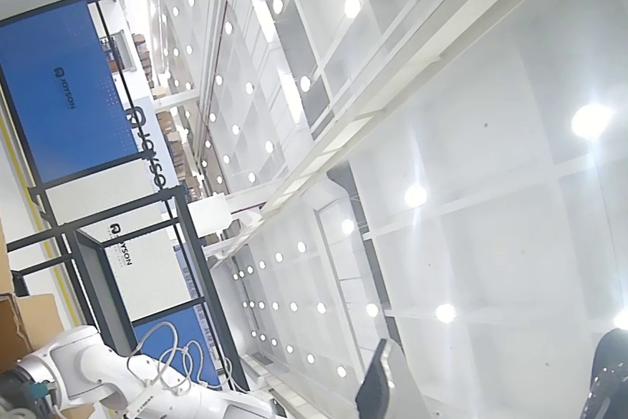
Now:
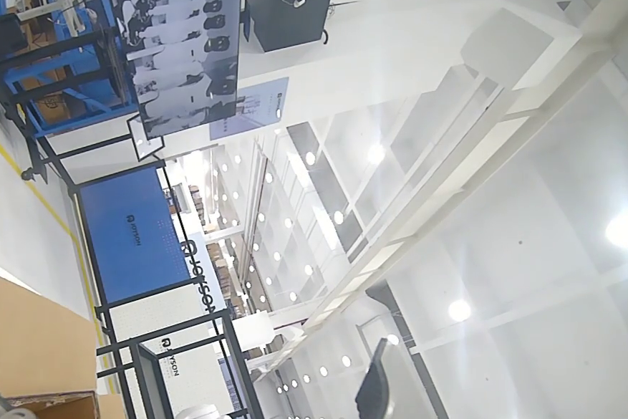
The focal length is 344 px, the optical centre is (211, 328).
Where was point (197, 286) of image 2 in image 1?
[148, 163]
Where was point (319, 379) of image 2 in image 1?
[274, 265]
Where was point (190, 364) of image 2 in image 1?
[143, 252]
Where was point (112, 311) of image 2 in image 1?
[49, 192]
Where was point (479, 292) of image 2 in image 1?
[438, 177]
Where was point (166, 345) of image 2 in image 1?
[115, 231]
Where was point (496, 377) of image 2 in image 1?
[439, 264]
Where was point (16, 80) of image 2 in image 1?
out of view
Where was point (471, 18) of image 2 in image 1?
out of view
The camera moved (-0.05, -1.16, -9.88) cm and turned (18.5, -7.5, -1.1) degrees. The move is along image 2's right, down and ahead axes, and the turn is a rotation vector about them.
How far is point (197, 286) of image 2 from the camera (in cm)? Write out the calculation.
In image 1: (148, 163)
Lens distortion: small
With the camera's turn undone = (148, 163) rotated by (-18.5, 7.5, 1.1) degrees = (199, 286)
Parallax in x = 199 - 197 = 2 px, too small to triangulate
Depth by eye ≈ 365.8 cm
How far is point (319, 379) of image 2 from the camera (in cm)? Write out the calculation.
In image 1: (274, 265)
Lens distortion: small
With the camera's turn undone = (274, 265) rotated by (-18.5, 7.5, 1.1) degrees = (322, 379)
Parallax in x = 322 - 319 = 3 px, too small to triangulate
Depth by eye ≈ 633.2 cm
